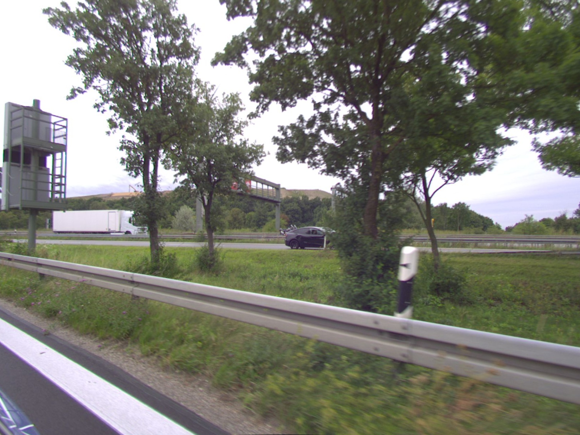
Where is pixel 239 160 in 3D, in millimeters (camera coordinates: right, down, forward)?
(-2701, -2936, 19186)

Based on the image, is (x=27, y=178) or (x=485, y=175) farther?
(x=27, y=178)

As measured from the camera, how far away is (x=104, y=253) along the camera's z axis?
23.7m

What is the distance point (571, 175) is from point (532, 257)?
5832mm

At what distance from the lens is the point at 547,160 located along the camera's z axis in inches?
516

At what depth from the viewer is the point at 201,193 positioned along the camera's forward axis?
18622mm

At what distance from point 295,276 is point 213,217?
17.0 feet

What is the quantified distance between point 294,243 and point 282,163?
17990mm

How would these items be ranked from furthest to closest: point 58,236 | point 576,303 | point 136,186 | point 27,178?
point 58,236, point 576,303, point 27,178, point 136,186

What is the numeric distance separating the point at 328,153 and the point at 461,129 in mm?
2344

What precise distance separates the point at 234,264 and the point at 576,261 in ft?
56.2

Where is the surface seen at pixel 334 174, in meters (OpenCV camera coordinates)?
(0.85, -0.79, 6.97)

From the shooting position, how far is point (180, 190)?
18653mm

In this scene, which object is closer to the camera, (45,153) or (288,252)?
(45,153)

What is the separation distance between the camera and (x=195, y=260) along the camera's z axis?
20110 mm

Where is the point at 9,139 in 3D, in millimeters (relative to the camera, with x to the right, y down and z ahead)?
(-9599, -2611, 12182)

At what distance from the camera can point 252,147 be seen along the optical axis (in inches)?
779

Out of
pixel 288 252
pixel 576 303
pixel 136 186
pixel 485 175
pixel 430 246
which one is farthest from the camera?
pixel 430 246

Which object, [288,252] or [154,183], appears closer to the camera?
[154,183]

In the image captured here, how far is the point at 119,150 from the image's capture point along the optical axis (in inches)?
450

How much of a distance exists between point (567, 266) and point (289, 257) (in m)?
13.9

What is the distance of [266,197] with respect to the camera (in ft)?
179

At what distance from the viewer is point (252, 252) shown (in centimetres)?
2413
